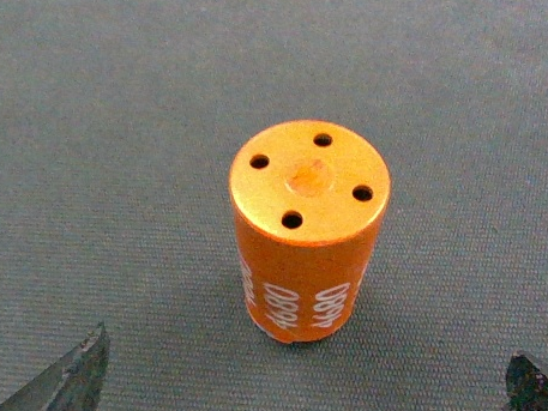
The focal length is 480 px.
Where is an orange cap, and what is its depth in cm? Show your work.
Position in the image: (309, 183)
Endpoints: (237, 240), (381, 219)
Apparent size = √((381 − 237)² + (240 − 219)²) = 146 px
Real size ≈ 4.2 cm
Depth = focal length × real size ÷ apparent size = 480 × 4.2 ÷ 146 = 13.8 cm
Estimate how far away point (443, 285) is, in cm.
20.6
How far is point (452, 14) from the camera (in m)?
0.32
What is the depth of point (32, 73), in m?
0.31
